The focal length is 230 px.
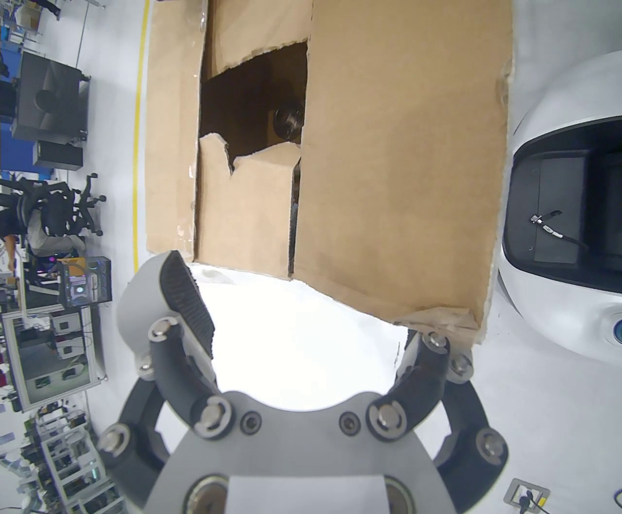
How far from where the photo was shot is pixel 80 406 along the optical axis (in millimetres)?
3710

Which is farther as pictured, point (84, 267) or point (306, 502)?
point (84, 267)

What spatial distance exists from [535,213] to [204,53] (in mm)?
645

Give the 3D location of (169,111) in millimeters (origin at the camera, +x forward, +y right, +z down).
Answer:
(242, -144, -159)

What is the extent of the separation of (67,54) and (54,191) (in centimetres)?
287.9

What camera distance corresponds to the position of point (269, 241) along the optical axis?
184 millimetres

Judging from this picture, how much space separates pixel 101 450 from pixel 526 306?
2.099 feet

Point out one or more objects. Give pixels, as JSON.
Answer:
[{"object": "box", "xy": [398, 170]}]

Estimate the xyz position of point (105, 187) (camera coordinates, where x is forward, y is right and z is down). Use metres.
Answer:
(2.326, -2.063, -0.750)

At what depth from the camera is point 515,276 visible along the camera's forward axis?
1.481ft

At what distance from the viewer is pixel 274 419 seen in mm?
60

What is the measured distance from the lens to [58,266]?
6.934 ft

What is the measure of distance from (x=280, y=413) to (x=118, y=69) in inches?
129.01

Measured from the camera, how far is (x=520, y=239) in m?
0.478

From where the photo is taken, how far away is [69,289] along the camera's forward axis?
2158 mm

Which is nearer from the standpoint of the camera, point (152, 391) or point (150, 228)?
point (152, 391)

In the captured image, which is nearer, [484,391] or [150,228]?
[150,228]

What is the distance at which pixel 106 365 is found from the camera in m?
2.691
